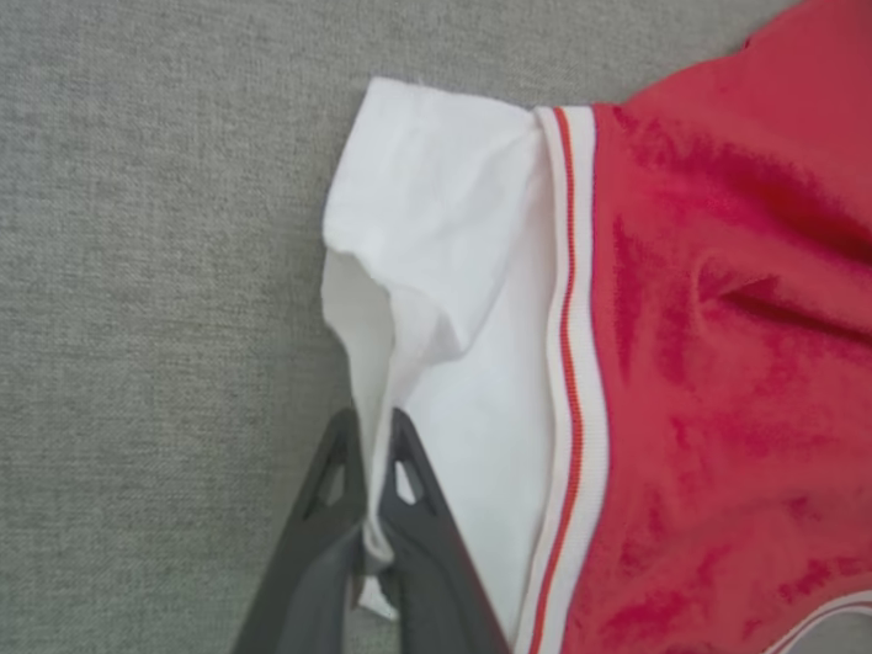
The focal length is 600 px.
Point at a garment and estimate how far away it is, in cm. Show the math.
Position in the image: (791, 426)
Edge pixels: (671, 78), (804, 632)
Apparent size = √((804 - 671)² + (632 - 78)²) = 570 px
True size ≈ 19.0 cm
Distance from the camera = focal length · true size / apparent size = 600 · 19.0 / 570 = 20.0 cm
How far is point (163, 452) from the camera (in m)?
0.139
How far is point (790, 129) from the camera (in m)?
0.212
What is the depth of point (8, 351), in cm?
12.9
